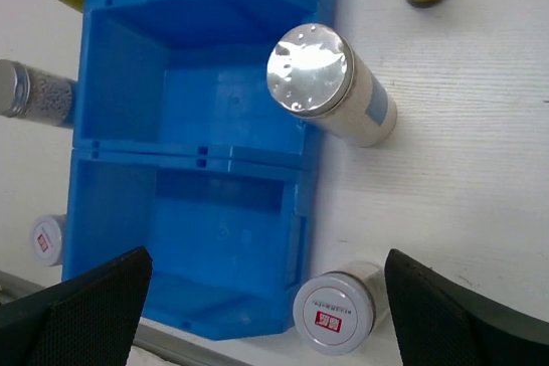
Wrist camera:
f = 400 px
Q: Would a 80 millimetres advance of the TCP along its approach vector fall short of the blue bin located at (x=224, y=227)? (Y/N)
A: Y.
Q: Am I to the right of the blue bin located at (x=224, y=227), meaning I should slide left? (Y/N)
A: Y.
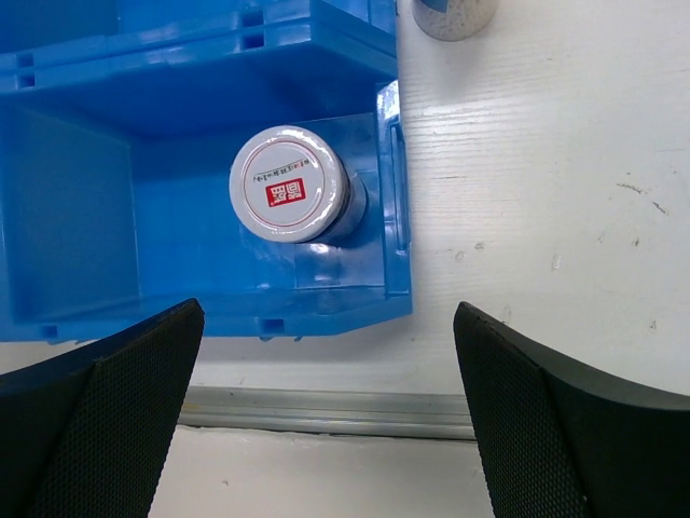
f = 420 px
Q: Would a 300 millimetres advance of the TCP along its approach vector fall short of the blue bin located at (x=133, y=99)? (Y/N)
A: N.
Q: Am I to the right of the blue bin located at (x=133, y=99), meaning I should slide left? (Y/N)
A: Y.
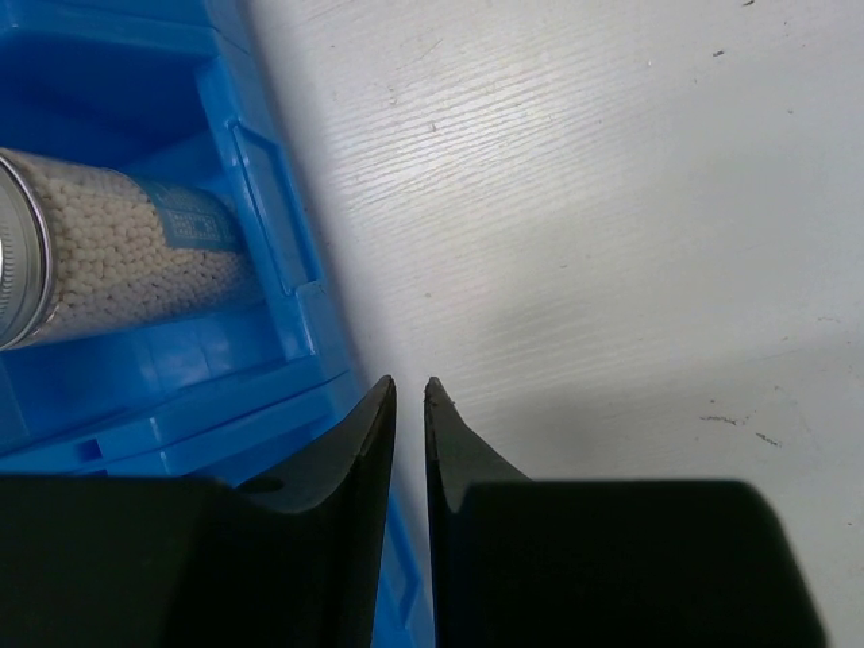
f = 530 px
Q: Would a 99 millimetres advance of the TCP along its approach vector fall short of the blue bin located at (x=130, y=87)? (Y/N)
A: Y.
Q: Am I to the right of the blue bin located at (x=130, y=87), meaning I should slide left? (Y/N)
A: Y.
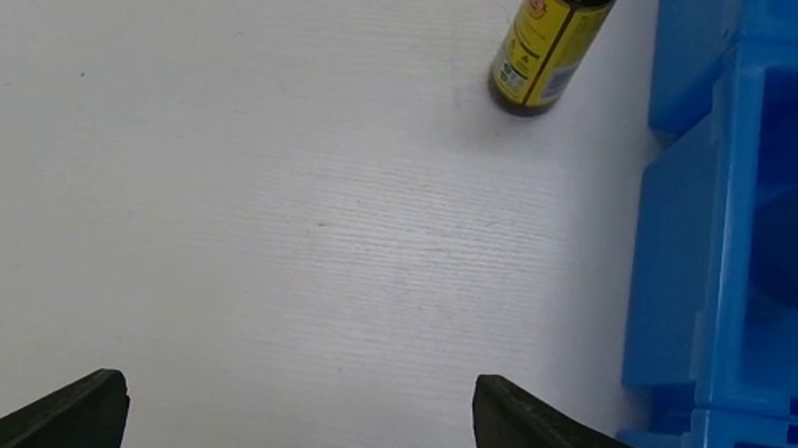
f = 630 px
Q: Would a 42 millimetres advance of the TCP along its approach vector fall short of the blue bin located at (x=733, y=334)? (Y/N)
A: Y.
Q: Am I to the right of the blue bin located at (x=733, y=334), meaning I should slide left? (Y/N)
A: N.
